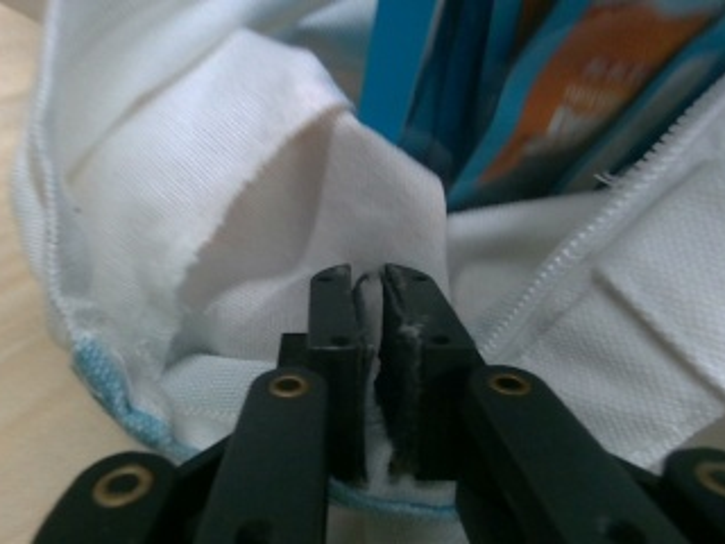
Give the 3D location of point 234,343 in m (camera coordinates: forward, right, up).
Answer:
(0.105, -0.028, -0.016)

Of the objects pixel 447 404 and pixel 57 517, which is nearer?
pixel 57 517

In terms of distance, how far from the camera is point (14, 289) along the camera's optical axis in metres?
0.13

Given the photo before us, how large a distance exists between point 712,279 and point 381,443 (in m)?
0.07

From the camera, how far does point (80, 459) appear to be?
0.357ft

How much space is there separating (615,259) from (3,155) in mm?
178

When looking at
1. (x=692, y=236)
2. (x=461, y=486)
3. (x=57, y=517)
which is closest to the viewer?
(x=57, y=517)

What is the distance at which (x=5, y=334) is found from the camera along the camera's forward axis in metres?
0.12

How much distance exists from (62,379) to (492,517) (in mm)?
106

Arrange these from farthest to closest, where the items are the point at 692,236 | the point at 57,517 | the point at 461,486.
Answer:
the point at 692,236 → the point at 461,486 → the point at 57,517

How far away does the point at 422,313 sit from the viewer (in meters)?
0.08

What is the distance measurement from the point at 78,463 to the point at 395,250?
8.8 cm

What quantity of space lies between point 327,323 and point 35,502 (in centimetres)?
8.1

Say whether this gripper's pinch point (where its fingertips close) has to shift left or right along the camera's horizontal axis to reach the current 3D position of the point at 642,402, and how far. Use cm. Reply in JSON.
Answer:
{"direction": "right", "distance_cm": 4.9}

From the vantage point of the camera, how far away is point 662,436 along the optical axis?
0.297 ft

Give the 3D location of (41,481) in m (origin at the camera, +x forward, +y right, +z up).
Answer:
(0.105, -0.072, -0.047)

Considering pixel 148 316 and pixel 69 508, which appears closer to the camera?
pixel 69 508

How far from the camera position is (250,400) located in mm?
67

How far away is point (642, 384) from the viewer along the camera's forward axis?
0.09 m

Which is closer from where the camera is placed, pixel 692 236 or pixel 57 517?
pixel 57 517

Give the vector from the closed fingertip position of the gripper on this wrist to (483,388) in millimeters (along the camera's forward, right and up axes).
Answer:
(-44, 14, -10)

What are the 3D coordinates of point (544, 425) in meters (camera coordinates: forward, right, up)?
(0.063, 0.023, -0.019)

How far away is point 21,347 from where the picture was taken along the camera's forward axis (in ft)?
0.39

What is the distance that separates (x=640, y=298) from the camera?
95mm

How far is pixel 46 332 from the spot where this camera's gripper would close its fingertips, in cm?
8.6

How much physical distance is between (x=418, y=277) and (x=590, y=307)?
0.03 m
